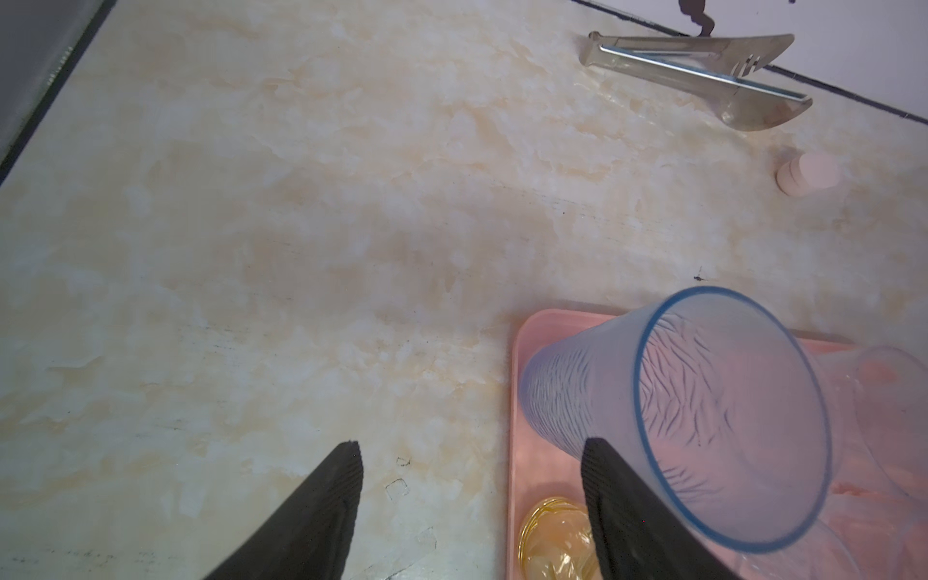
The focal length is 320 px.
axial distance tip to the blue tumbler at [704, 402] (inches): 2.3
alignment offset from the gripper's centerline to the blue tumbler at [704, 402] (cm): right by 12.2 / down by 4.1
